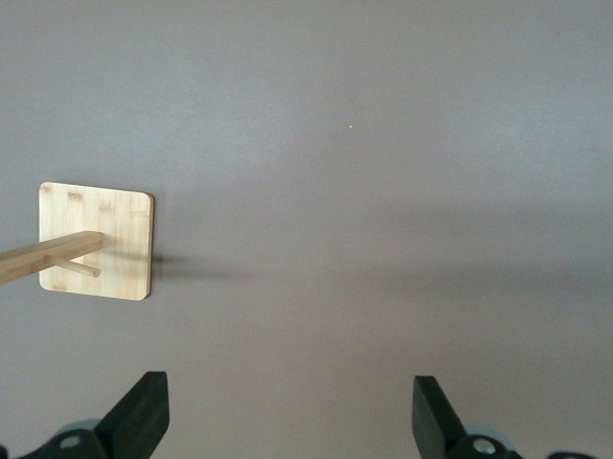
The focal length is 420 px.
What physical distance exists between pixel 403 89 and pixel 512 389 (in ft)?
1.58

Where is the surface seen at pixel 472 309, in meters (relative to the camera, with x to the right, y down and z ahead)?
(0.249, 0.119, 0.614)

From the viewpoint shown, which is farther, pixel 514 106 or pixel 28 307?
pixel 28 307

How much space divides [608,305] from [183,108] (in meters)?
0.69

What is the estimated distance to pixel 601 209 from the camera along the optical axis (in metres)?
0.59

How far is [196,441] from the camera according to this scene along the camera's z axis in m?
0.66

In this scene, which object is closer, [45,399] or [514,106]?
[514,106]

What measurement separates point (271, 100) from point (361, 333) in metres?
0.36

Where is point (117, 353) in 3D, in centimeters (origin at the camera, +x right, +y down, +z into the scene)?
(-29.3, 19.2, 64.6)

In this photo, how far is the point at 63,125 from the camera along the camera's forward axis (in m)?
0.60

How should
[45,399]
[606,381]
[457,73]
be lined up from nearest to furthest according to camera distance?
[457,73], [606,381], [45,399]

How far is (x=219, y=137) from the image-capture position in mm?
594

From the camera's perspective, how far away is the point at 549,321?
0.61 meters

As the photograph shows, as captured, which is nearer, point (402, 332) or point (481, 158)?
point (481, 158)

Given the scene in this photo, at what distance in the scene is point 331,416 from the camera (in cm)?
64.7

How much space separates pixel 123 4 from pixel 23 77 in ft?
0.57

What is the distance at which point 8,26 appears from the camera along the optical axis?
0.58m

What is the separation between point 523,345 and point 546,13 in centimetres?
47.2

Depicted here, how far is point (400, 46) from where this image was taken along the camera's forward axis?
1.863 ft

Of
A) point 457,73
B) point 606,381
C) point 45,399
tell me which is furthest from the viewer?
point 45,399

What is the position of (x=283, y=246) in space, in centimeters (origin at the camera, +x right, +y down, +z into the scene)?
(-3.4, 2.5, 61.2)

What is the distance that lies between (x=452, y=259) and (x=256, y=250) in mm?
288

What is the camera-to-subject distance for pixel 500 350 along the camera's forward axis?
0.62 meters
